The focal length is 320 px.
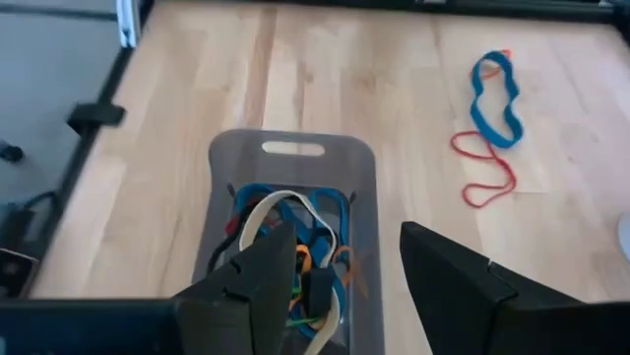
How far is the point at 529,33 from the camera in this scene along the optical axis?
481 millimetres

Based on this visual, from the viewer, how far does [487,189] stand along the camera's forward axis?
346 mm

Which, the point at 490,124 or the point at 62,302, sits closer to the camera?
the point at 62,302

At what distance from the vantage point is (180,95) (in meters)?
0.386

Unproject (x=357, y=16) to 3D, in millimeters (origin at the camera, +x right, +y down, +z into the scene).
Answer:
(63, -246, 478)

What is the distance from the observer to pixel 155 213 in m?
0.311

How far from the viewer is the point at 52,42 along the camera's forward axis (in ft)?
5.016

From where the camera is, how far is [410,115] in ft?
1.281

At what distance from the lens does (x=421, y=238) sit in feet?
0.294

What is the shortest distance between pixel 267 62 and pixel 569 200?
395 mm

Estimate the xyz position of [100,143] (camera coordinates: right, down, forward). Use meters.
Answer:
(-0.238, -0.039, 0.346)

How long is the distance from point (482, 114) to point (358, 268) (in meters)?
0.257

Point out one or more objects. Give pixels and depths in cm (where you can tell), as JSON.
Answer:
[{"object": "bin", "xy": [293, 162], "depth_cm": 30.1}, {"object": "tangled rubber bands", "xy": [285, 222]}, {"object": "red band", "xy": [507, 168]}, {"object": "blue band", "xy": [496, 91]}, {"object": "table", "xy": [325, 68], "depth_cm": 42.2}]

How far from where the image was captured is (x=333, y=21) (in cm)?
47.1

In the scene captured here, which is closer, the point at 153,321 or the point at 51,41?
the point at 153,321

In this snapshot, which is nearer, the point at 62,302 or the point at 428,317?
the point at 62,302

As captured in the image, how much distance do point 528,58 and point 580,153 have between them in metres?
0.162

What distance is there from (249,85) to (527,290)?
0.387 m
